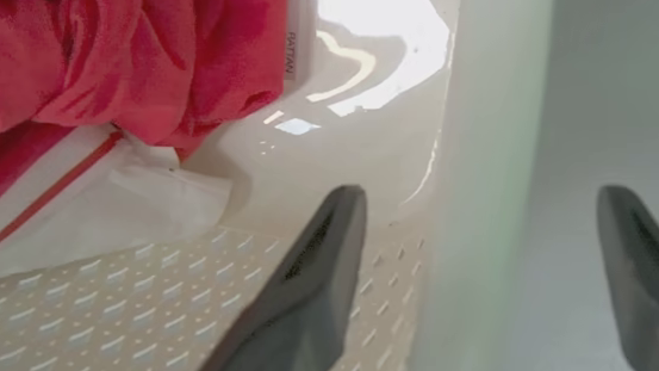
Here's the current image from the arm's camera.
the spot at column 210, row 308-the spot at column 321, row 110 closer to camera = spot at column 210, row 308
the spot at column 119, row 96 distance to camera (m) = 0.224
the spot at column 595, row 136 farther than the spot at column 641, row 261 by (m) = 0.151
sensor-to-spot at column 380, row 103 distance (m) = 0.263
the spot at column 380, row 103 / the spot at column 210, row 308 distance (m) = 0.108
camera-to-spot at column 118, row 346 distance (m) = 0.225
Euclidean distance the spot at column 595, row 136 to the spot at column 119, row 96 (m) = 0.183
